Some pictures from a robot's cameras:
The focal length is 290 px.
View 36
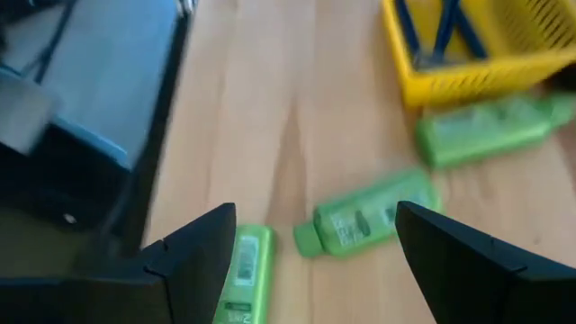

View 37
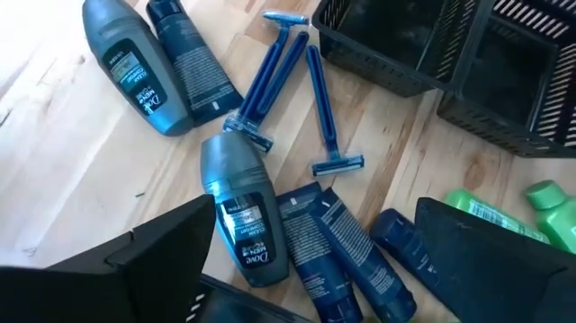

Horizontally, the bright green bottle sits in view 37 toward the right.
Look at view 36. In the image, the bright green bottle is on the right.
